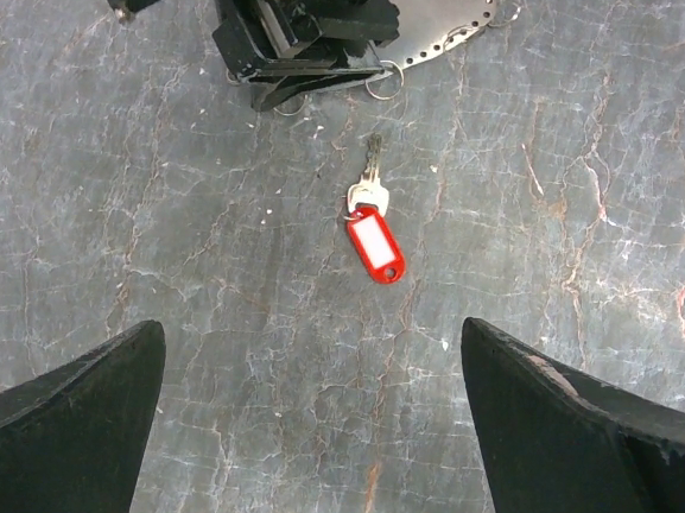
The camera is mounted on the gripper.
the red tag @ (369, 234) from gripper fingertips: 16cm
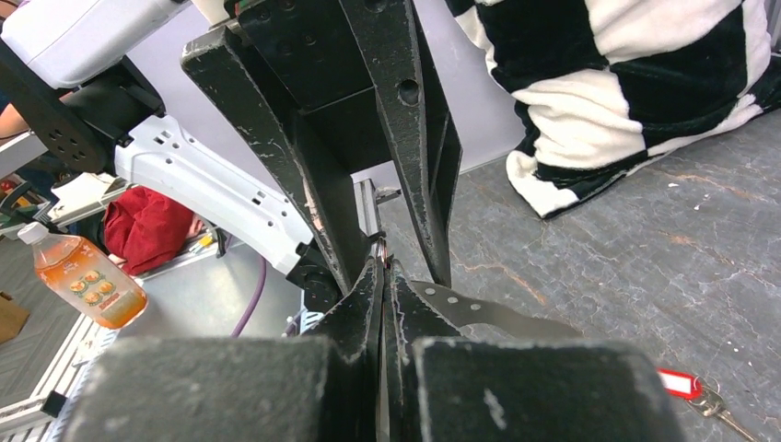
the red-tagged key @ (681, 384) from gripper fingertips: 33cm
